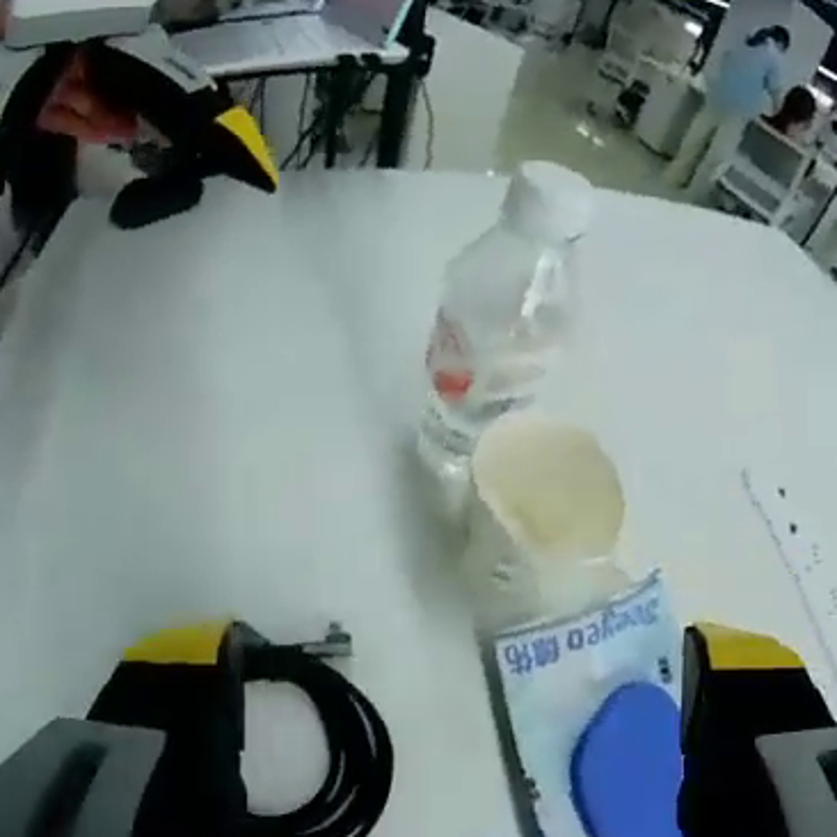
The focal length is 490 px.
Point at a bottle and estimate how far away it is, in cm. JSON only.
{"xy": [508, 303], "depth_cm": 18.4}
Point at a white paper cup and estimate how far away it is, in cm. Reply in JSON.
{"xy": [545, 501], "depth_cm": 19.6}
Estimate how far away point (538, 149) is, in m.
2.818
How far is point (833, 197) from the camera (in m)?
2.289
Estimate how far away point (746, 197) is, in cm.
213.0
